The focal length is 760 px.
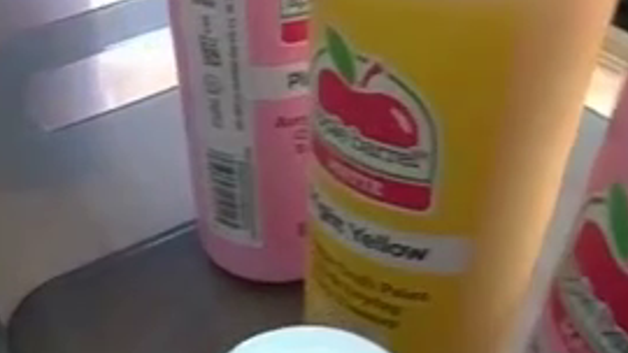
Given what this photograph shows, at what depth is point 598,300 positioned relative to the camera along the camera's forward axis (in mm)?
101

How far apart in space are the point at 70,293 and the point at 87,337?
1.9 cm

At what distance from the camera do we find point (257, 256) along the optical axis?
221mm

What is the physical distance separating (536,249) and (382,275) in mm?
31

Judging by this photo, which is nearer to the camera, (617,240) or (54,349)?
(617,240)

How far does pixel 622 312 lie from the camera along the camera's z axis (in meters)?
0.097

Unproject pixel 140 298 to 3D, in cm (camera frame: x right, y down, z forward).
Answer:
(-5.4, 3.8, 22.8)

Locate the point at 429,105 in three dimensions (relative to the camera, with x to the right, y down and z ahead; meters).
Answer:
(0.017, -0.010, 0.119)

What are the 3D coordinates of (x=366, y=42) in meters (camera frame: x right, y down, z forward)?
(0.007, -0.020, 0.118)

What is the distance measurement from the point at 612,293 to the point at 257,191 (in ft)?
0.392

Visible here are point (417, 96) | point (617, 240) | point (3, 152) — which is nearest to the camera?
point (617, 240)

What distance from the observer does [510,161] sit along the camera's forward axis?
12.6 cm

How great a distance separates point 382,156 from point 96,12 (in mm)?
112

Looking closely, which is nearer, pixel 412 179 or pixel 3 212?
pixel 412 179

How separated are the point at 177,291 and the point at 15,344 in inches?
2.04

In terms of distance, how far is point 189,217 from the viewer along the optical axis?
0.252 m

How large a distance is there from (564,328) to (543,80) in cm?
3.7

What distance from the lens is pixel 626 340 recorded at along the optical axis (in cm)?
9.8

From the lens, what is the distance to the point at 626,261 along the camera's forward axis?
0.311 ft

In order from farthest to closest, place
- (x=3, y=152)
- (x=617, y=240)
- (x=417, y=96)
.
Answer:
(x=3, y=152) > (x=417, y=96) > (x=617, y=240)

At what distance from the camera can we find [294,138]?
7.62 inches

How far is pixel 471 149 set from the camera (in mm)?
123

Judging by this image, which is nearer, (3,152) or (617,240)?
(617,240)
